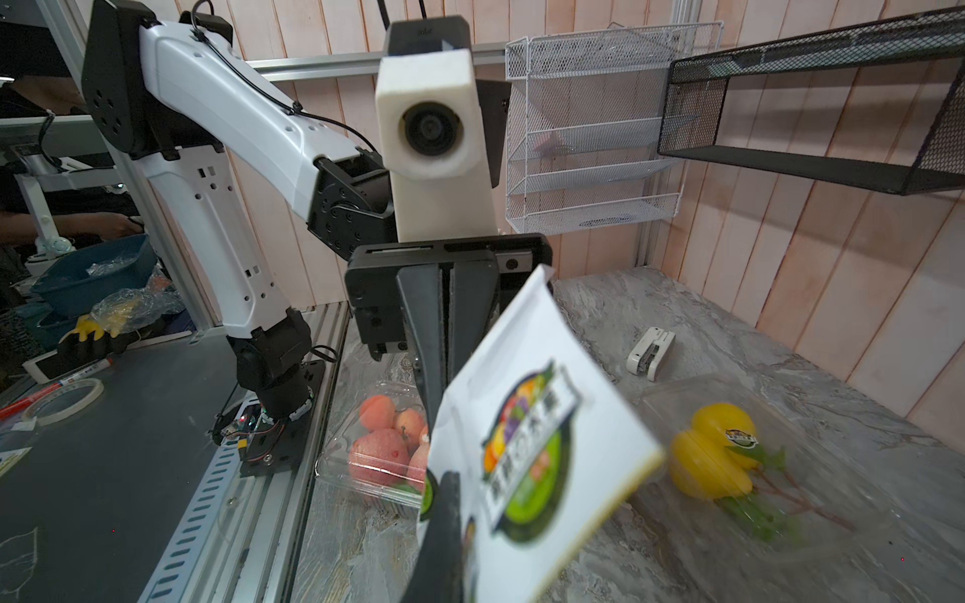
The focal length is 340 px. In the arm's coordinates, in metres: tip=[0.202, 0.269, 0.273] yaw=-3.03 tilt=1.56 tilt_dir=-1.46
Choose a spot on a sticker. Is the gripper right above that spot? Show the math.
Sticker: at (742, 438)
Spot straight below the gripper: (465, 489)
Gap right in the picture ≈ 0.252 m
Gap up in the picture ≈ 0.171 m
Picture right, in the arm's axes = (cos(yaw), sin(yaw)) = (cos(-3.03), sin(-3.03)) = (-0.994, -0.111)
Picture up, in the arm's axes = (-sin(yaw), cos(yaw)) = (0.111, -0.994)
Move = gap right · picture right + gap up · picture up = 0.252 · (-0.994, -0.111) + 0.171 · (0.111, -0.994) = (-0.232, -0.198) m
Goal = tip + move = (0.202, 0.269) + (-0.232, -0.198) = (-0.030, 0.071) m
Distance to move = √((-0.232)² + (-0.198)²) = 0.305 m
Lined up (within 0.02 m)? 0.305 ≥ 0.02, so no
